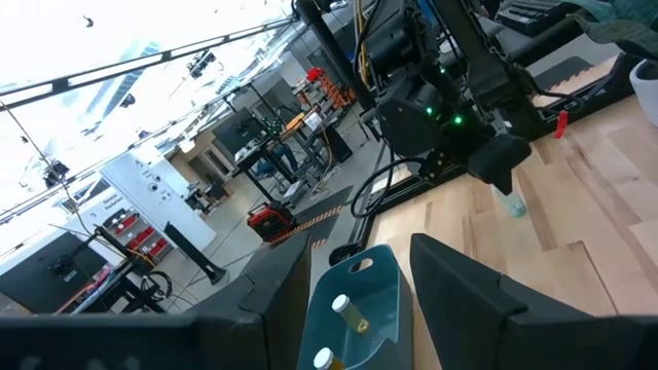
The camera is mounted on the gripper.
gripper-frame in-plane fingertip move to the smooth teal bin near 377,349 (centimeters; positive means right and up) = [4, -22]
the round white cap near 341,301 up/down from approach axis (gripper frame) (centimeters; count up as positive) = -26
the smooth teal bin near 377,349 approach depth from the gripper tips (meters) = 0.17
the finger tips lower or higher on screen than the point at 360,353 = higher
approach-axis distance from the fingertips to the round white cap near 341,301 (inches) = 12
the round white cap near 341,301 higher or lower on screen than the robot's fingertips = lower
